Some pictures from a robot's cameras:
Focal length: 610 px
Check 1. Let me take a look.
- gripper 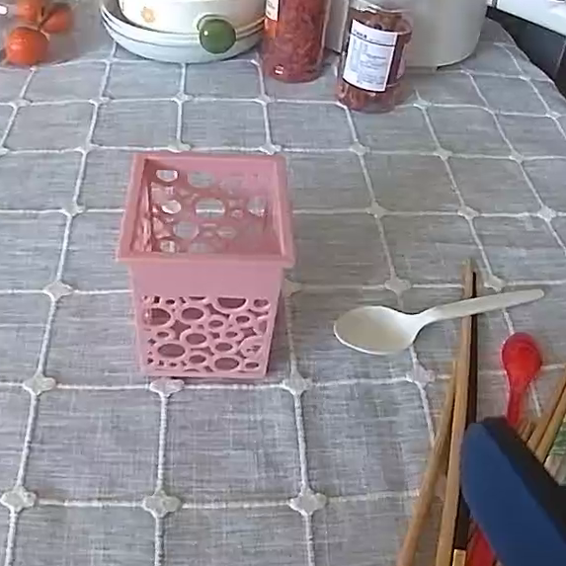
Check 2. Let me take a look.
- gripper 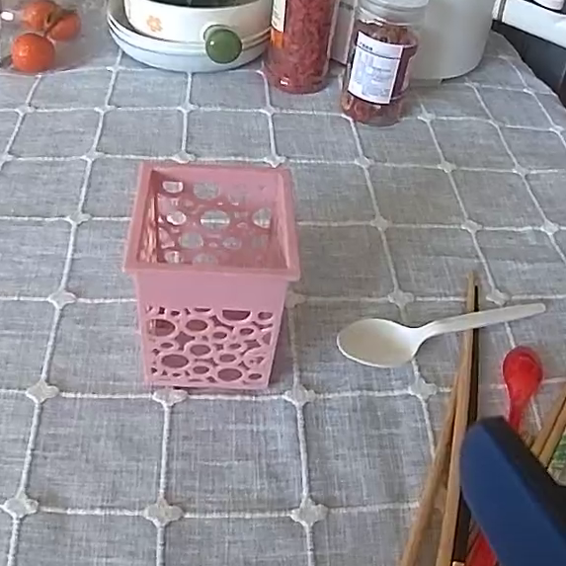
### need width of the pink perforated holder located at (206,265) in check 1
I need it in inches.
2.8 inches

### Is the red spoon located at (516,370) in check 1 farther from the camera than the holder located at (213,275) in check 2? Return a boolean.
true

